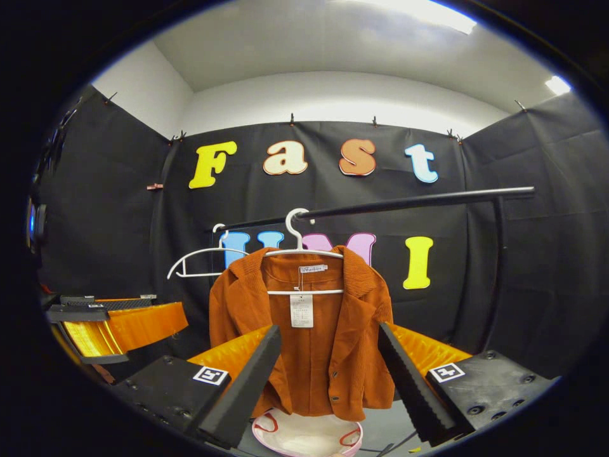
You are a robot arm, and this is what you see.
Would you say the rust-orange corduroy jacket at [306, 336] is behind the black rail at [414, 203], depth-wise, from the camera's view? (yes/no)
Yes

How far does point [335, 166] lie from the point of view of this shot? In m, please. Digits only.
1.023

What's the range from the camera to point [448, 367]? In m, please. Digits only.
0.055

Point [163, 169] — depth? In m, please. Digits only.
0.887

